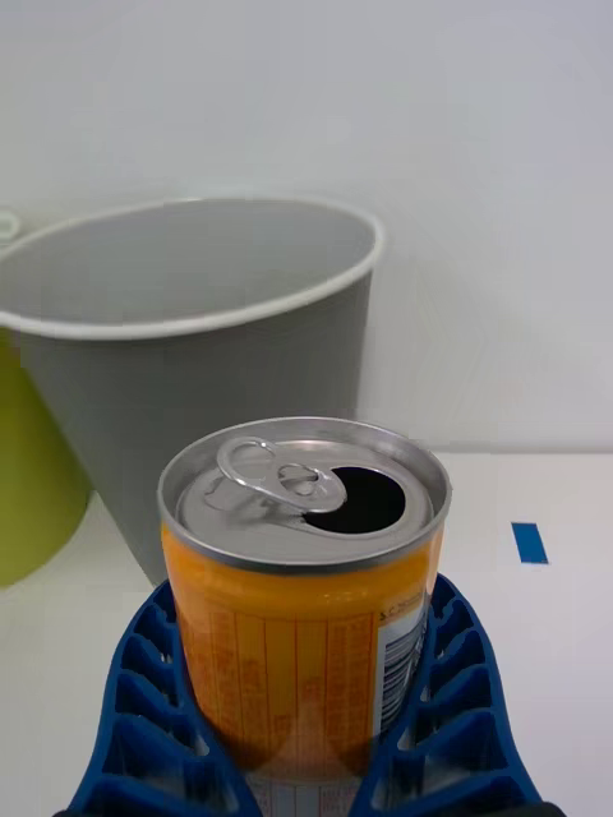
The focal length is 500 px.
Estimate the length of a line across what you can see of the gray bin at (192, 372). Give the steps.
True size ≈ 18.7 cm
Edges: (61, 428), (382, 240)
Apparent size = √((382 − 61)² + (428 − 240)²) = 372 px
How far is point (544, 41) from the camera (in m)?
0.282
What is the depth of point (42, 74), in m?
0.313
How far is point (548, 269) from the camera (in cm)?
35.9
